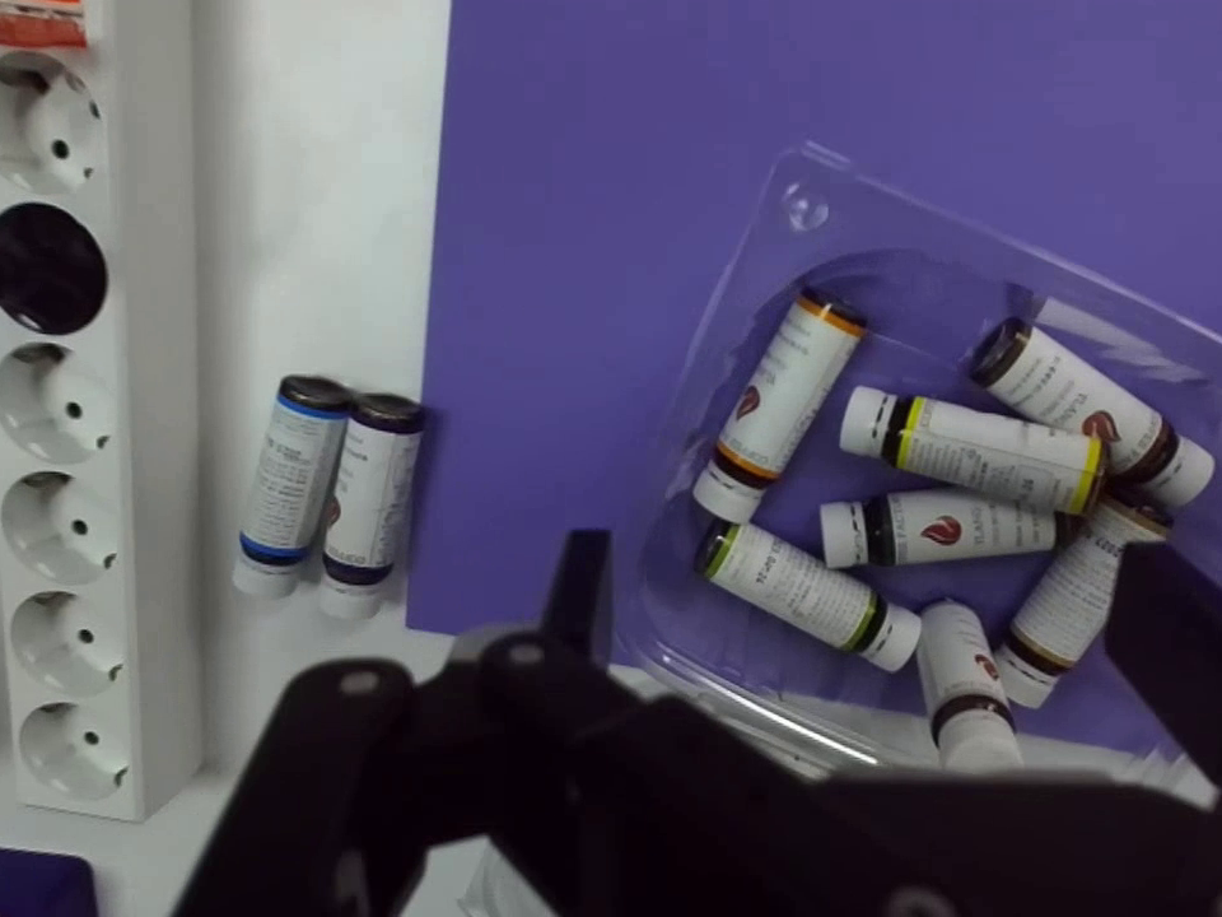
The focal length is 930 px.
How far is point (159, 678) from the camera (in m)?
0.34
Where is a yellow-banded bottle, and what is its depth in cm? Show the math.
Location: (993, 448)
Edge pixels: (843, 420), (1100, 482)
Apparent size = √((1100 - 843)² + (482 - 420)²) = 264 px
Real size ≈ 7.8 cm
Distance = focal length × real size / apparent size = 930 × 7.8 / 264 = 27.5 cm
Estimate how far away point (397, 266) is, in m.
0.32
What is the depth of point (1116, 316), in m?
0.30
